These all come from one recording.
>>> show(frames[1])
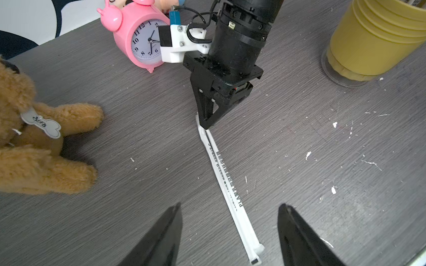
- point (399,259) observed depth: 22.2 cm
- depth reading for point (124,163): 31.7 cm
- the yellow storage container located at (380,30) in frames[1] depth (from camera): 19.4 cm
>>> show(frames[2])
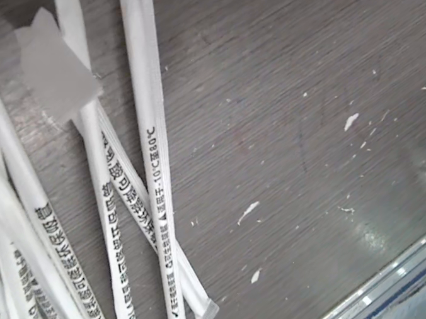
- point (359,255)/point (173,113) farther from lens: point (359,255)
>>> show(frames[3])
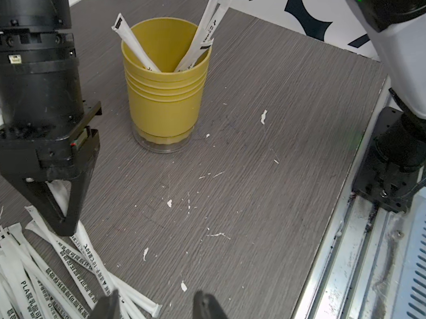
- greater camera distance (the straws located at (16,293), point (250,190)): point (250,190)
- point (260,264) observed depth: 36.7 cm
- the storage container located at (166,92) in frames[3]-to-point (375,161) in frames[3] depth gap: 14.4 cm
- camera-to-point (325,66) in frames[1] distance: 30.2 cm
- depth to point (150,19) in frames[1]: 28.9 cm
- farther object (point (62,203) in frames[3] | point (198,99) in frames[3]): point (198,99) in frames[3]
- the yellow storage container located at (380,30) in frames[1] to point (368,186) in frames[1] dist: 21.3 cm
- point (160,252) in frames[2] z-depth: 19.6 cm
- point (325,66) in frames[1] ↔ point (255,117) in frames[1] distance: 17.0 cm
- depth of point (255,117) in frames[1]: 30.6 cm
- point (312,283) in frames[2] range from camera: 33.4 cm
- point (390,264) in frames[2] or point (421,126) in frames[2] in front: point (421,126) in frames[2]
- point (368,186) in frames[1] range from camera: 25.0 cm
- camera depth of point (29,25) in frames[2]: 11.4 cm
